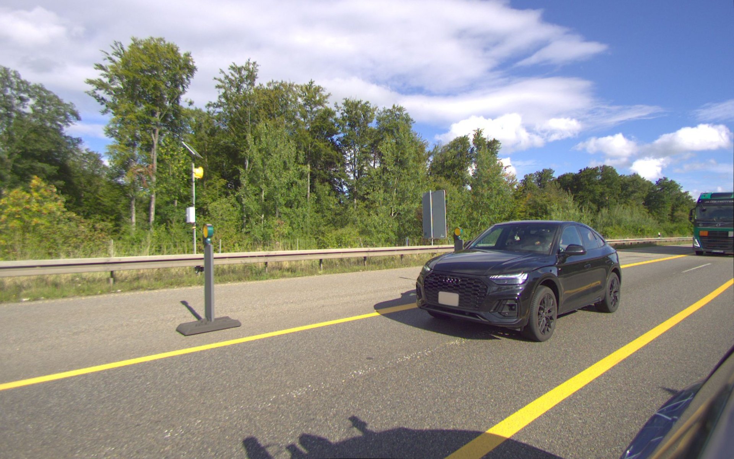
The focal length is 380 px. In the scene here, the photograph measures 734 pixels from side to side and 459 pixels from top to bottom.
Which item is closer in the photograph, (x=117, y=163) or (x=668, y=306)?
(x=668, y=306)

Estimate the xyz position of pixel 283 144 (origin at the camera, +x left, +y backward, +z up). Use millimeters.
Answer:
(5143, -24898, 5097)

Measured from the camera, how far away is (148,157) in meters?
50.4

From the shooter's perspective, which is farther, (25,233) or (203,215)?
(203,215)

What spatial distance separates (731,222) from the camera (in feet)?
72.8

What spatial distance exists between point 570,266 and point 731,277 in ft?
35.8

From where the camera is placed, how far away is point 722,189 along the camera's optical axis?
24.4 m

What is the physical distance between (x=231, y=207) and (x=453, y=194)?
859 inches

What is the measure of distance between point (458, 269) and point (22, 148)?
64.0m

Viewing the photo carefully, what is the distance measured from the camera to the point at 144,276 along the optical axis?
9.69m

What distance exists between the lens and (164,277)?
31.3 feet

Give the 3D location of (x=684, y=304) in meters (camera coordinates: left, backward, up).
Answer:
(-6.38, -7.51, -1.51)

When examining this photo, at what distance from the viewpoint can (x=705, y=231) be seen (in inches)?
907

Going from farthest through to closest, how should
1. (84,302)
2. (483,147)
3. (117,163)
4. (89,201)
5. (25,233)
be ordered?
(89,201) → (117,163) → (483,147) → (25,233) → (84,302)

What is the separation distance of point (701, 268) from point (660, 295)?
885cm

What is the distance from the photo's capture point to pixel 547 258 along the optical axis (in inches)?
207

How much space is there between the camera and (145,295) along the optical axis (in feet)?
26.0

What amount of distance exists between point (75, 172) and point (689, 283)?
78.4 meters

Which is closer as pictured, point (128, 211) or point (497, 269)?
point (497, 269)

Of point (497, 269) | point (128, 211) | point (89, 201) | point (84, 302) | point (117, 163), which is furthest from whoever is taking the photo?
point (89, 201)

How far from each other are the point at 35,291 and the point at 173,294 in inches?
108

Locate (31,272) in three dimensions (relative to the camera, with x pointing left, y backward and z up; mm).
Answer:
(6857, -7864, -939)

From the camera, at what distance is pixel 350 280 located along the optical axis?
10478 millimetres
